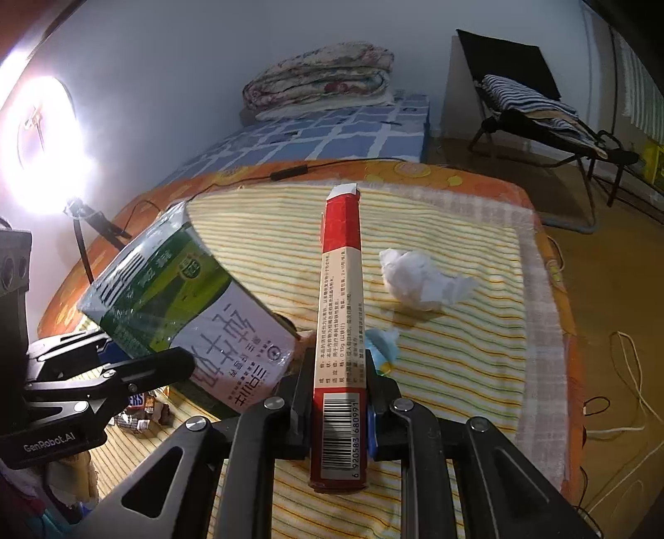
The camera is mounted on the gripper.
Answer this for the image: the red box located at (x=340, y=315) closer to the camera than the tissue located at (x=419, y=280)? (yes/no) Yes.
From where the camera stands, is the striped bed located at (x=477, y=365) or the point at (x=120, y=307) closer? The point at (x=120, y=307), by the look of it.
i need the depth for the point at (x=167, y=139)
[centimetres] Around 80.0 centimetres.
